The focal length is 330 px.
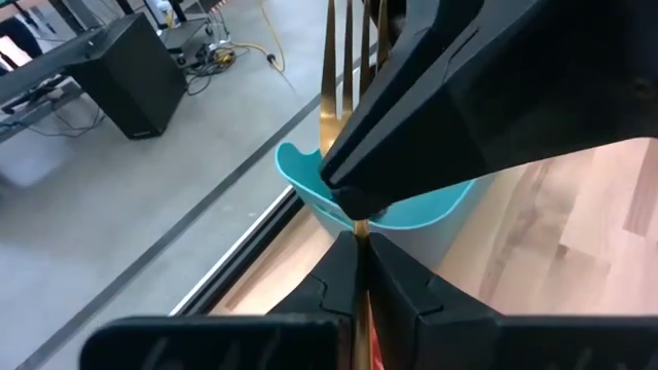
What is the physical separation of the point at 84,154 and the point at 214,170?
113.9 cm

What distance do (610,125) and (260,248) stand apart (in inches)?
14.54

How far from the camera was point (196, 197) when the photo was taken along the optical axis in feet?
5.76

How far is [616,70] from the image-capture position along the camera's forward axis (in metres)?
0.07

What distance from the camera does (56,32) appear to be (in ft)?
7.65

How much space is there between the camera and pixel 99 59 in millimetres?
1789

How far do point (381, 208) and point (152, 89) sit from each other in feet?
8.14

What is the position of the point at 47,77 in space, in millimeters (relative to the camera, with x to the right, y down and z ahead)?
(-1704, -664, 1976)

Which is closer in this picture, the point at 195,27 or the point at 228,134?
the point at 228,134

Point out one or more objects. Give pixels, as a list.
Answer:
- gold fork (331, 113)

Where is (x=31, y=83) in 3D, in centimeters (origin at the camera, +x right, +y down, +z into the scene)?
(-178.4, -62.0, 195.7)

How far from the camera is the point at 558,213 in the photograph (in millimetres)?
353

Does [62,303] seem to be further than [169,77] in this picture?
No

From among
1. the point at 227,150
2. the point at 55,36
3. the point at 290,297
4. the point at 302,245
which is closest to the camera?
the point at 290,297

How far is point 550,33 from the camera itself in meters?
0.07

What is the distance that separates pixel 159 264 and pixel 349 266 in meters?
1.69

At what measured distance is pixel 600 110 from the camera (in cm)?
7.6

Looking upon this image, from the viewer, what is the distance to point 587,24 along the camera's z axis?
65mm
